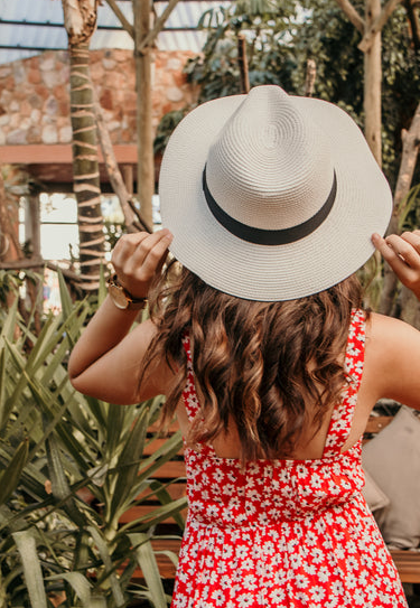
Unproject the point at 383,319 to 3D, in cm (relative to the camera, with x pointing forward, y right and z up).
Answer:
(105, 25, -2)

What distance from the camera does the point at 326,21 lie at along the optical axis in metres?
9.25

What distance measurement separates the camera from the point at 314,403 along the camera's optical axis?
102 cm

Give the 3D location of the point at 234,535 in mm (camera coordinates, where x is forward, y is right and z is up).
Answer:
(1086, 37, -349)

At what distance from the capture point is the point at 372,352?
3.41ft

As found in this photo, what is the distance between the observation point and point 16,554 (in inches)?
74.5

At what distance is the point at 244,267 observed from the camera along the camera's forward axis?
3.20 feet

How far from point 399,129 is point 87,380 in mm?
9824

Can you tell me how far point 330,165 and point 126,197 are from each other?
11.2 ft

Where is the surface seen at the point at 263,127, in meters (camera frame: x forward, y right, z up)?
(1.02, 0.08, 0.25)

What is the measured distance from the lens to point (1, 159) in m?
11.1

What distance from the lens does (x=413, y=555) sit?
282 centimetres

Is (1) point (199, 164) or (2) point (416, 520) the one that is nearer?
(1) point (199, 164)

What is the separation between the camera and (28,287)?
4101 millimetres

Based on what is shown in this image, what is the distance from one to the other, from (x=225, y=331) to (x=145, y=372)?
148mm

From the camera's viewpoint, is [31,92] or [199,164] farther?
[31,92]

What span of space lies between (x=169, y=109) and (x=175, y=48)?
1000 mm

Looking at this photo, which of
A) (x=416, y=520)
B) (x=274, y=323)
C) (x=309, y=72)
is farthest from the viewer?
(x=309, y=72)

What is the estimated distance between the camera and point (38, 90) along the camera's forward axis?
11.9m

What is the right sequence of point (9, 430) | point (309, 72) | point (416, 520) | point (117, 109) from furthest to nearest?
1. point (117, 109)
2. point (309, 72)
3. point (416, 520)
4. point (9, 430)

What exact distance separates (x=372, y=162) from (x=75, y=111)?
120 inches

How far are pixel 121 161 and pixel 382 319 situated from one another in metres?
10.2
